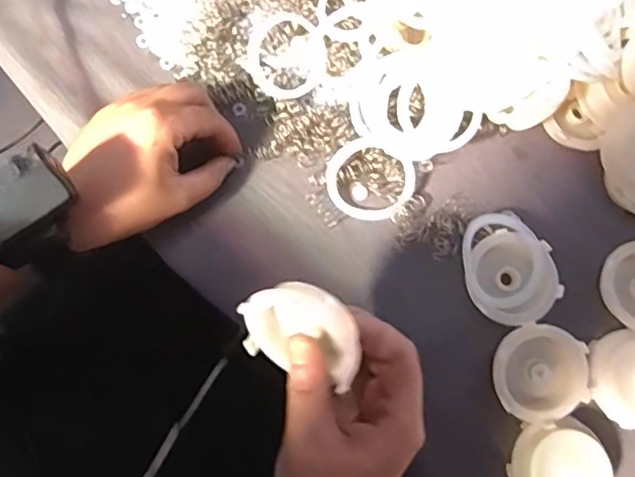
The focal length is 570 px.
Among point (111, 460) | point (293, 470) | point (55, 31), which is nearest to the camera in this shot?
point (293, 470)

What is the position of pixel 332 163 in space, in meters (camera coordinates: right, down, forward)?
(0.009, -0.046, 0.351)

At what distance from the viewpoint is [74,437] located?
0.461 meters

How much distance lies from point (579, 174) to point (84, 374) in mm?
406

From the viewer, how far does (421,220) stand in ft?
1.199

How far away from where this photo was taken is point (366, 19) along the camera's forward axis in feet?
1.164

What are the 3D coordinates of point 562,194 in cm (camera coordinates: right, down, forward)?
(15.8, -2.9, 37.2)

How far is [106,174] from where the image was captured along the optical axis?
0.995 ft

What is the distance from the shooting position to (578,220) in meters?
0.368

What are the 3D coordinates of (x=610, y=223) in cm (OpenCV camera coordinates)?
(18.4, -1.0, 36.5)

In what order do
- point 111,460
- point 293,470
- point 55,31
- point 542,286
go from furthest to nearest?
point 111,460 > point 55,31 > point 542,286 > point 293,470

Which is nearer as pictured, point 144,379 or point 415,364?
point 415,364

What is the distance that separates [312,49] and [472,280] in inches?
7.10

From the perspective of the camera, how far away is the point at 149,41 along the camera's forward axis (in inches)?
15.19

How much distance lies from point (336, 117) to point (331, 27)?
0.058 m

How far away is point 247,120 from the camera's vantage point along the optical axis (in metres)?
0.380

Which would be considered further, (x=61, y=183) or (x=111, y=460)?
(x=111, y=460)

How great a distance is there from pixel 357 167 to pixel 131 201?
0.140 meters

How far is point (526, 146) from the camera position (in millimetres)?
378

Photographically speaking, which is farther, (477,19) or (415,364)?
(477,19)

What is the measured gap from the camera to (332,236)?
362mm

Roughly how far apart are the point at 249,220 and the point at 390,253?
0.092 meters
